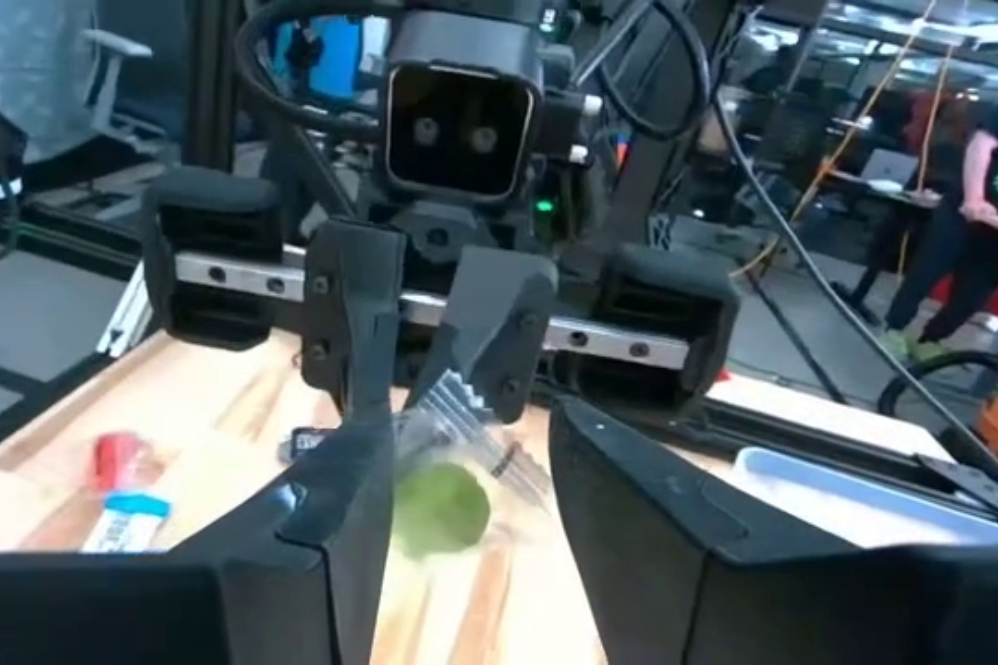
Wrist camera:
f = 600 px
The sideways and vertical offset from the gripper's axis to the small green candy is 0 inches left and 1 inch down.
